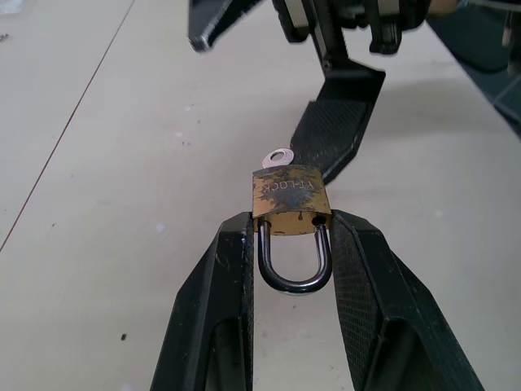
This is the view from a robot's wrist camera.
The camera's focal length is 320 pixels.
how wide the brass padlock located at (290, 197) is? 0.022 metres.
